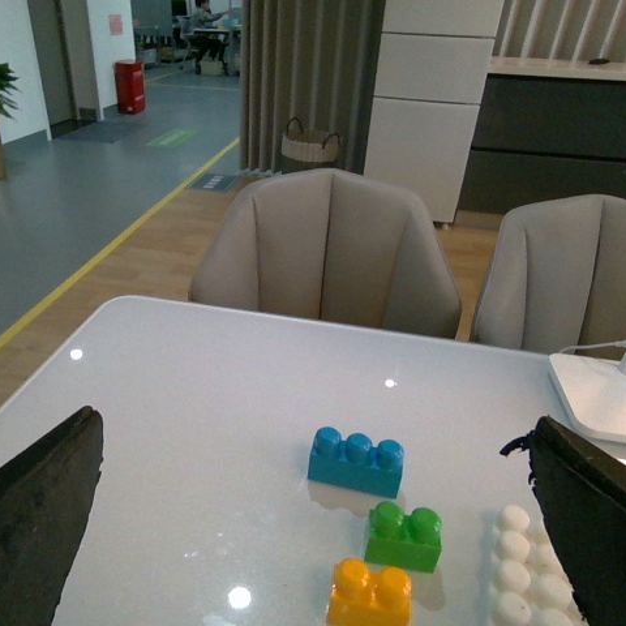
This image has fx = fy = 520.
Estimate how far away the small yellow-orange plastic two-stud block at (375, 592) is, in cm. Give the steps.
Actual span ≈ 6.0 cm
Endpoints: (330, 592), (411, 592)
Apparent span = 411 - 330 = 81 px
Depth = focal length * actual span / apparent span = 520 * 6.0 / 81 = 38.5 cm
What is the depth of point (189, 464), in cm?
57.1
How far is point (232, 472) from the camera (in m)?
0.562
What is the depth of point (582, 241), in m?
0.852
